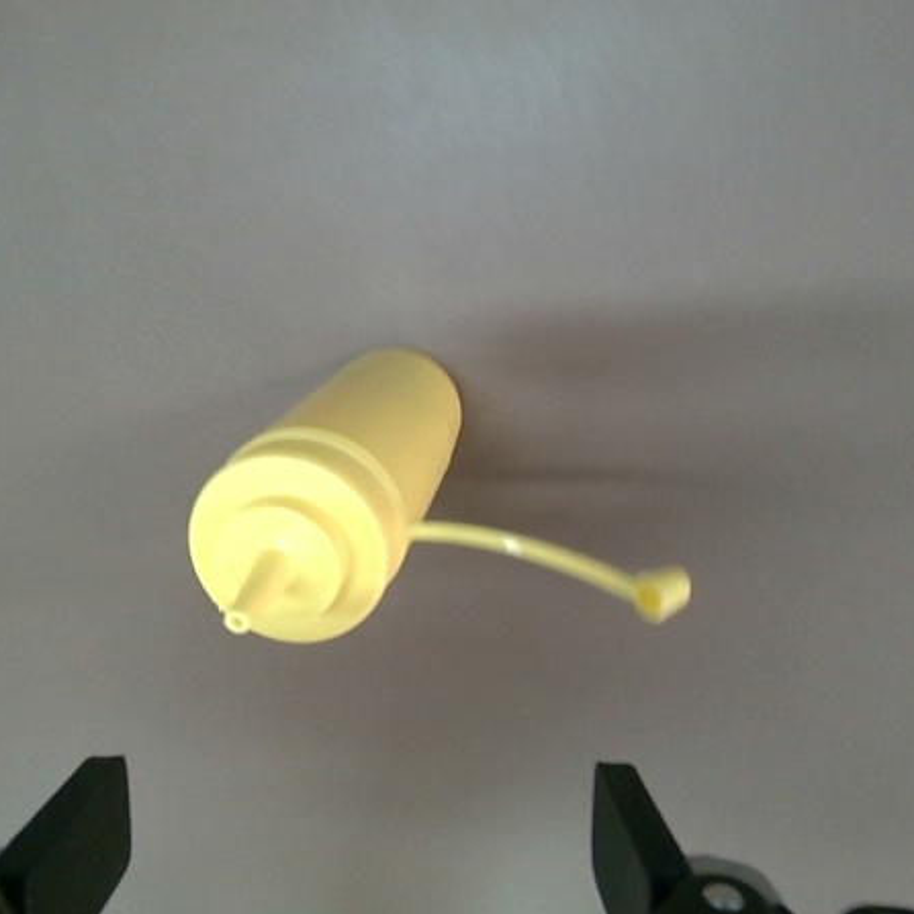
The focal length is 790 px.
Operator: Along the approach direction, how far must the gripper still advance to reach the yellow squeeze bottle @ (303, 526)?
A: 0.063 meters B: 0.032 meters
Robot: A
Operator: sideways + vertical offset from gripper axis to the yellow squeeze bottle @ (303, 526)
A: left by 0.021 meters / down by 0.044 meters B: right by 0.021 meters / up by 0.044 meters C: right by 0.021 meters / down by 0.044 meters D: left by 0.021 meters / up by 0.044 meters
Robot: D
